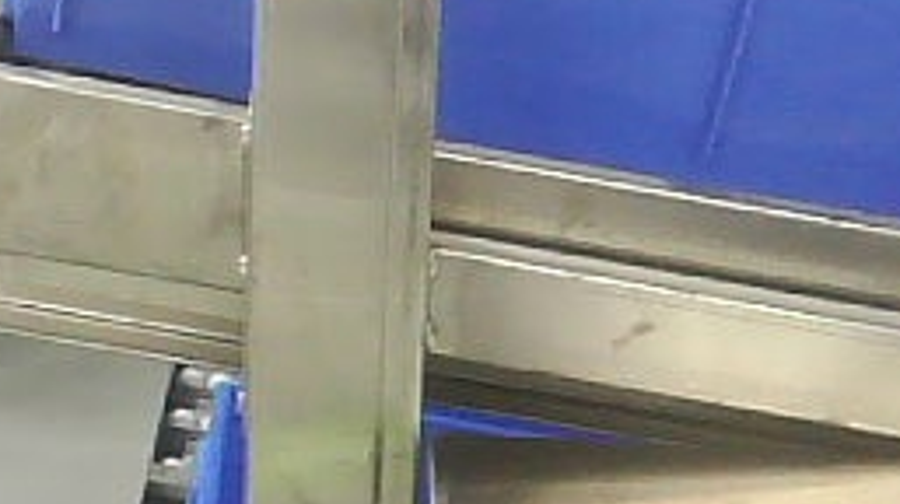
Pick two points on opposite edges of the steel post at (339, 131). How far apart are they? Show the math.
Actual size ~ 6.2 cm
Opposite edges: (251, 128), (433, 135)
Apparent size = sqrt((433 - 251)**2 + (135 - 128)**2) = 182 px
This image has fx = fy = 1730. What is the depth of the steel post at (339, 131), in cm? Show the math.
Depth = focal length * actual size / apparent size = 1730 * 6.2 / 182 = 58.9 cm
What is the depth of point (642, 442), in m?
0.64
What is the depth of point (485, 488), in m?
0.59
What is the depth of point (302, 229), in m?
0.60
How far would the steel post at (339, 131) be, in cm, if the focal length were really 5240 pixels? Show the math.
Depth = focal length * actual size / apparent size = 5240 * 6.2 / 182 = 178.5 cm
